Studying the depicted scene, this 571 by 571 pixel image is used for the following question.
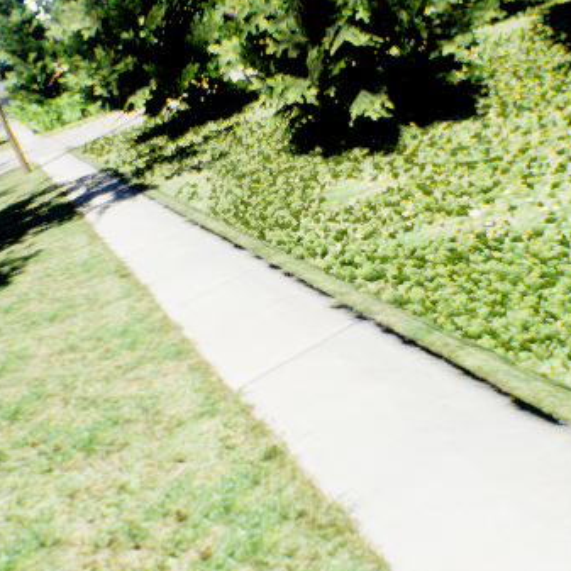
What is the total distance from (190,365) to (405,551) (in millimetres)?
2328

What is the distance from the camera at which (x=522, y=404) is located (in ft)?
10.0

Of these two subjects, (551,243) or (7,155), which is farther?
(7,155)

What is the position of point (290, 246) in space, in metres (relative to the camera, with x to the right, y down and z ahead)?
(0.04, -0.45, 6.06)

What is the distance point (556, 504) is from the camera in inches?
98.2

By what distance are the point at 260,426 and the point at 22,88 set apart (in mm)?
42005

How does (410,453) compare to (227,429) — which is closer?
(410,453)

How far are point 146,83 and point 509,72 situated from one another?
31.2 ft

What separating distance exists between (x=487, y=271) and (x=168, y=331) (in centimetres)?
280

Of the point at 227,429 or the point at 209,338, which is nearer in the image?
the point at 227,429

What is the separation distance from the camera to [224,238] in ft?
22.2

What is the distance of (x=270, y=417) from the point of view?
3.54 m

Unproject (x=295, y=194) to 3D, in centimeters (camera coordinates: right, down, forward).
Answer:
(13, -133, 772)

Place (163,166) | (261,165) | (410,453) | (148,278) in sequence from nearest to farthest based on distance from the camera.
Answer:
(410,453) → (148,278) → (261,165) → (163,166)

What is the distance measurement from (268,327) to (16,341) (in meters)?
3.04

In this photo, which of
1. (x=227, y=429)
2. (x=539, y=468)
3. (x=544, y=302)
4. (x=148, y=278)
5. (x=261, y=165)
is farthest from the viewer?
(x=261, y=165)

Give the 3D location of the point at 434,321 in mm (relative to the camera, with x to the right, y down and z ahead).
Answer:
(1092, 250, 4072)

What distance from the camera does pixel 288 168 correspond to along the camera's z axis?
29.5 feet

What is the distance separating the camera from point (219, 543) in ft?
9.18

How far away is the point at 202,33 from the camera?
49.4 ft

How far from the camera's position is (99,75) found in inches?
566

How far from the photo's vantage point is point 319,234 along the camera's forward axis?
6.24 meters

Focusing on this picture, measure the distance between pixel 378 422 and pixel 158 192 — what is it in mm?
7871
